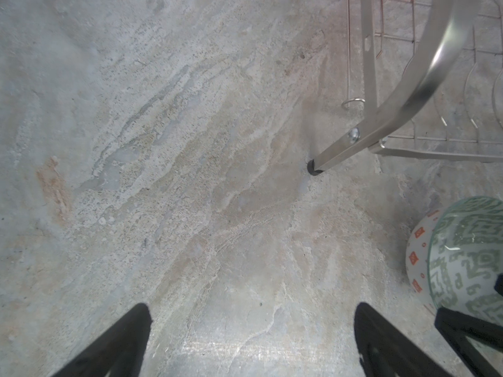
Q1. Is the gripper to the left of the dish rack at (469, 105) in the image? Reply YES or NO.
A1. YES.

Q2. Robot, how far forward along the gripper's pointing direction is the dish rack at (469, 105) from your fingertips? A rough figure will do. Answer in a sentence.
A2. For the fingertips to be even with the dish rack at (469, 105), the arm must advance 8 in.

